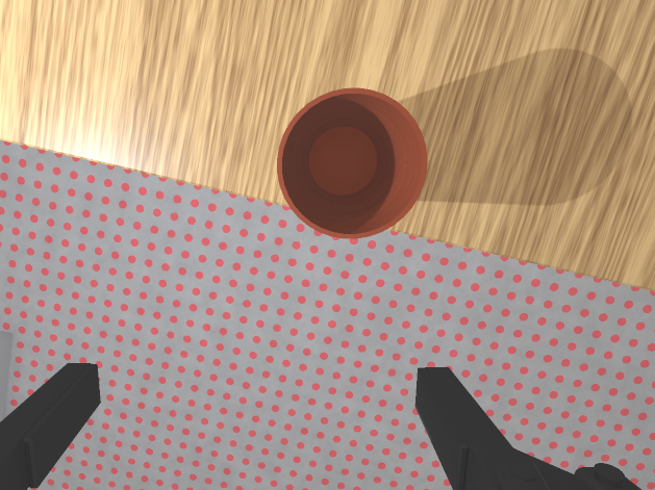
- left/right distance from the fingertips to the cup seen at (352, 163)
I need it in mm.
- My estimate is 58mm right.
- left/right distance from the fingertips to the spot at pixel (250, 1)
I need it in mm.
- My estimate is 25mm left.
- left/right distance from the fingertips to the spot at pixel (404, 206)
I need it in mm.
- My estimate is 76mm right.
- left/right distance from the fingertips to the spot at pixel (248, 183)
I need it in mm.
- My estimate is 28mm left.
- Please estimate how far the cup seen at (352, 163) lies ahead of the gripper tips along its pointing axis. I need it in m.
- 0.27m from the fingertips.
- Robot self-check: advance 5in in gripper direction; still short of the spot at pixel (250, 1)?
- Yes.
